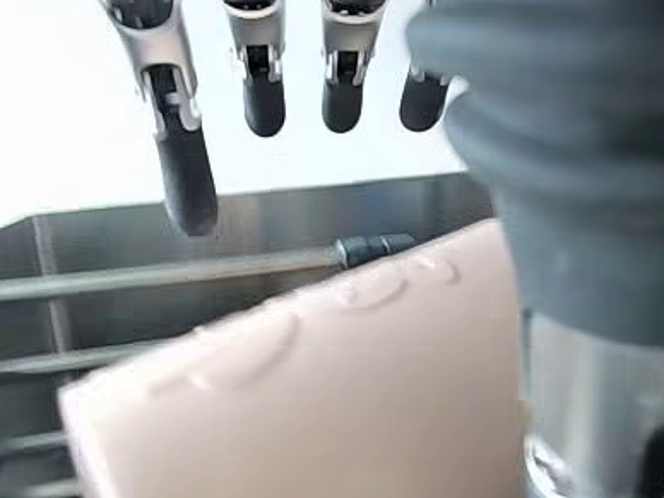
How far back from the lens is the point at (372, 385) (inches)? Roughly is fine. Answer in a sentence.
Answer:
The picture puts the point at (372, 385) at a depth of 4 inches.
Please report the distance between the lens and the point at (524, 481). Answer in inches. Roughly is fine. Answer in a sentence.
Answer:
The distance from the camera to the point at (524, 481) is 3 inches.
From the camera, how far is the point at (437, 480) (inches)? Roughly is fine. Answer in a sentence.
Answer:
Along the camera's viewing axis, the point at (437, 480) is 3 inches out.
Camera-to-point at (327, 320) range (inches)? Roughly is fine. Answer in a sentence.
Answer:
The scene depth at the point at (327, 320) is 4 inches.
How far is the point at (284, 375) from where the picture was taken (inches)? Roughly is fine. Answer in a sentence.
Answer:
The camera is separated from the point at (284, 375) by 4 inches.
